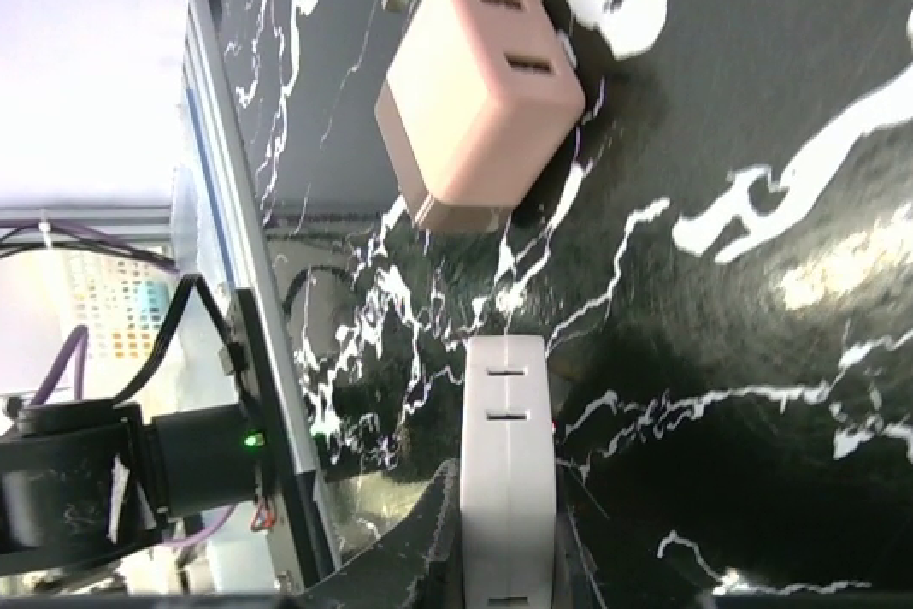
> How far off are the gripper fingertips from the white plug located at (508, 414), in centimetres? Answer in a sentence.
The distance from the fingertips to the white plug located at (508, 414) is 2.4 centimetres.
